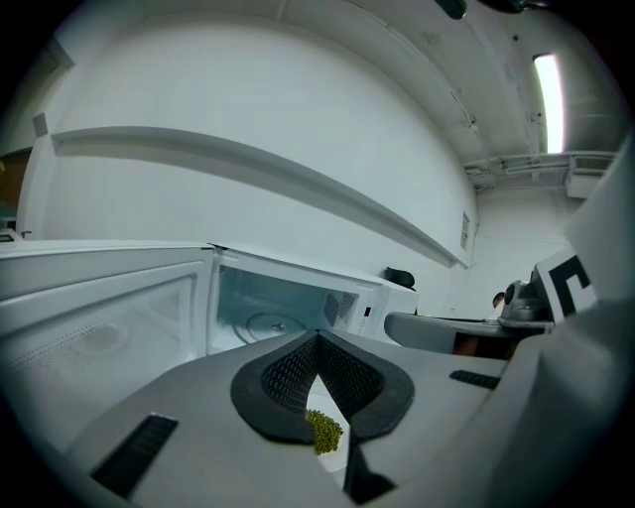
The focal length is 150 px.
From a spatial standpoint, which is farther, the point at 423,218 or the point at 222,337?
the point at 423,218

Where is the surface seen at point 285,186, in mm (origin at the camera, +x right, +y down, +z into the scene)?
(-198, -438, 865)

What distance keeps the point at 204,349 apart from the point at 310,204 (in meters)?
0.903

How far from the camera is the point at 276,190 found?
0.849m

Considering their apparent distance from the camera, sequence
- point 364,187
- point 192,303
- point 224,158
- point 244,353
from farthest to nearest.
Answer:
point 364,187
point 224,158
point 192,303
point 244,353

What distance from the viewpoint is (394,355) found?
68 millimetres

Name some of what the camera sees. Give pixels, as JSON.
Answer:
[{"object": "food", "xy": [324, 431]}, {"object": "plate", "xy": [324, 403]}]

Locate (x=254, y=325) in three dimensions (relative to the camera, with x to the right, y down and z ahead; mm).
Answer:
(-171, 189, 370)

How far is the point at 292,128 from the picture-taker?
685mm

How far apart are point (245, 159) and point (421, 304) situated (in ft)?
7.528

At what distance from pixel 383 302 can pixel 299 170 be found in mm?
826

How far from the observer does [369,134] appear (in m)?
0.882

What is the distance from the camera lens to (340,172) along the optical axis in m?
0.835

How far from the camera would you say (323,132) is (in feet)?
2.483

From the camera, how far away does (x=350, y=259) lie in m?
1.119

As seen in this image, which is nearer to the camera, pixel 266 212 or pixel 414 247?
pixel 266 212

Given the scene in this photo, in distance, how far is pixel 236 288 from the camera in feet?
1.472

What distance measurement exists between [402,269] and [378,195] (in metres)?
0.806
